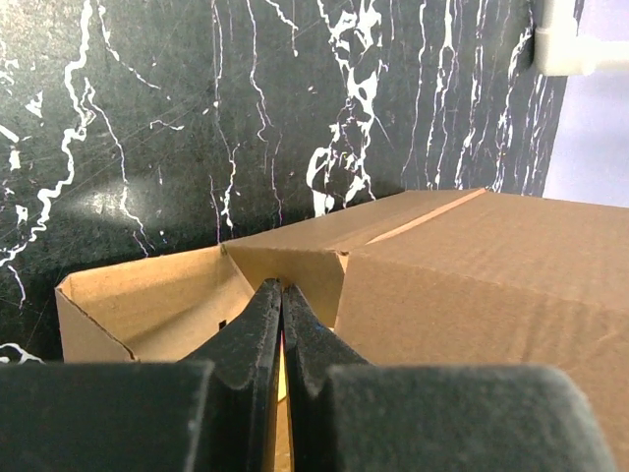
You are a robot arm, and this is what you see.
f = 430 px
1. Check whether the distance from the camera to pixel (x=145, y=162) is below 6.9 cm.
nope
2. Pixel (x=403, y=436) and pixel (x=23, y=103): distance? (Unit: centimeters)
12.2
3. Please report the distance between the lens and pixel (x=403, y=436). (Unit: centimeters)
3.1
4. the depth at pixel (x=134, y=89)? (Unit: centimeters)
12.9
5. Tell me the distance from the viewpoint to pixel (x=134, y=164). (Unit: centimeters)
13.4
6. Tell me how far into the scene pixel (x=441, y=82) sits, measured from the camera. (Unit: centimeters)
29.5
